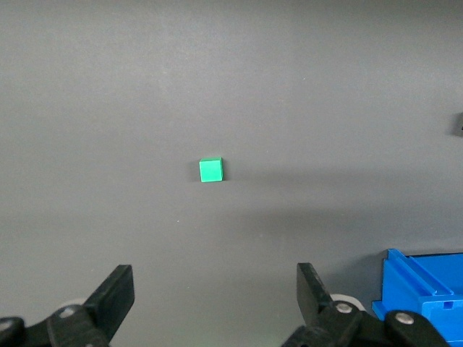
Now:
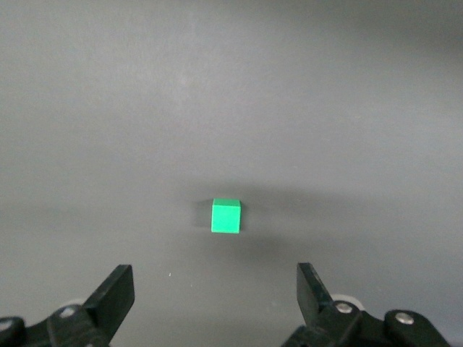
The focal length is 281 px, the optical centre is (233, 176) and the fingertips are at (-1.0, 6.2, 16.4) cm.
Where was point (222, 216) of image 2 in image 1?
[208, 169]
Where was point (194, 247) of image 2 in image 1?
[191, 197]
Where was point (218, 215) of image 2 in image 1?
[205, 169]
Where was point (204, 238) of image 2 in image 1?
[196, 189]
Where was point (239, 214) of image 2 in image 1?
[221, 165]
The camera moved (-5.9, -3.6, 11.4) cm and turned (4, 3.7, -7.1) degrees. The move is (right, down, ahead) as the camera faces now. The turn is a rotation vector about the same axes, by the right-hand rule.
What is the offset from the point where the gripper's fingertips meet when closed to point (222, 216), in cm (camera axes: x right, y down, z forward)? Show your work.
Same point in image 1: (208, 169)
Lens distortion: small
With the camera's turn undone = (208, 169) rotated by (-4, -3.7, 7.1) degrees = (189, 184)
Shift in x = 189 - 222 = -33 px
Pixels from centre = 189 - 233 = -44 px
Depth = (focal length * move right - pixels from centre * move ahead) / shift = (281 * (-5.9) - (-44) * 11.4) / (-33) = (-1657.9 - (-501.6)) / (-33) = -1156.3 / (-33) = 35.0 cm
Right of the camera = (x - centre x) * depth / focal length = (222 - 233) * 35.0 / 281 = -1.4 cm
Down from the camera = (y - centre y) * depth / focal length = (216 - 176) * 35.0 / 281 = 5.0 cm
From the fingertips = (right, down, depth) - fingertips = (-1.4, 5.0, 35.0) - (-1.0, 6.2, 16.4) = (-0.4, -1.2, 18.6) cm
Between the fingers? no
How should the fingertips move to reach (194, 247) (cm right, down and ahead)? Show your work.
Same point in image 1: (191, 197)
Lens distortion: small
With the camera's turn undone = (191, 197) rotated by (-4, -3.7, 7.1) degrees = (168, 211)
Shift in y = 211 - 247 = -36 px
Pixels from centre = 211 - 176 = 35 px
Depth = (focal length * move down - pixels from centre * move ahead) / shift = (281 * (-3.6) - 35 * 11.4) / (-36) = (-1011.6 - 399) / (-36) = -1410.6 / (-36) = 39.2 cm
Right of the camera = (x - centre x) * depth / focal length = (194 - 233) * 39.2 / 281 = -5.4 cm
Down from the camera = (y - centre y) * depth / focal length = (247 - 176) * 39.2 / 281 = 9.9 cm
From the fingertips = (right, down, depth) - fingertips = (-5.4, 9.9, 39.2) - (-1.0, 6.2, 16.4) = (-4.4, 3.7, 22.8) cm
Between the fingers? no
